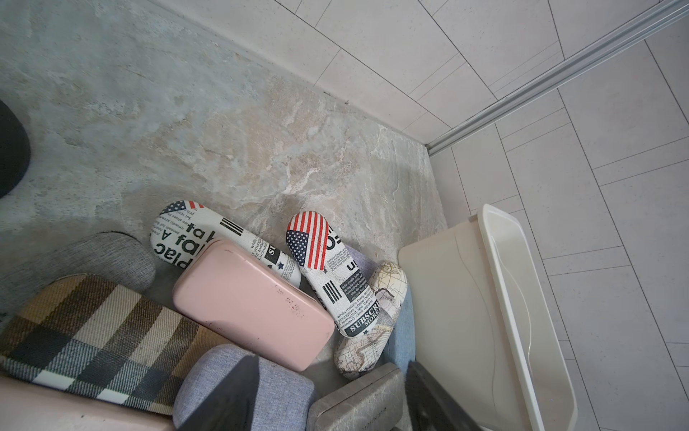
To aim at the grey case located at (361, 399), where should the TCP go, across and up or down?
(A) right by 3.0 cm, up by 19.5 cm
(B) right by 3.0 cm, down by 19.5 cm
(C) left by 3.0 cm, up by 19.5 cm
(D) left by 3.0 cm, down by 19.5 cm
B
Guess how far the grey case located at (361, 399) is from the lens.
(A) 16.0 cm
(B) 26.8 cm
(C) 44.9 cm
B
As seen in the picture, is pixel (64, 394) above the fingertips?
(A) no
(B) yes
A
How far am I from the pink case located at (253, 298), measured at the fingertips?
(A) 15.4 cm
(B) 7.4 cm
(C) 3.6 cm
A
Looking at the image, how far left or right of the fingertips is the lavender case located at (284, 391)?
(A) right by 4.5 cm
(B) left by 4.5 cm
B
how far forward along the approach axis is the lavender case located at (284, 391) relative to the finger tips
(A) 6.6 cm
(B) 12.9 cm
A
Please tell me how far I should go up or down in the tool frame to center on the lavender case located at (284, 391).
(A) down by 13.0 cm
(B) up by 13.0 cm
A
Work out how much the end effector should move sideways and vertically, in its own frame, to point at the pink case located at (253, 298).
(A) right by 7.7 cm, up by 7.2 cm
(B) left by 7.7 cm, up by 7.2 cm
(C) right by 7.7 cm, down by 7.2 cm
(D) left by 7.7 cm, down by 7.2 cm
D
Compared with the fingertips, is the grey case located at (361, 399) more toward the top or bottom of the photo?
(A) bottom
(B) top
A
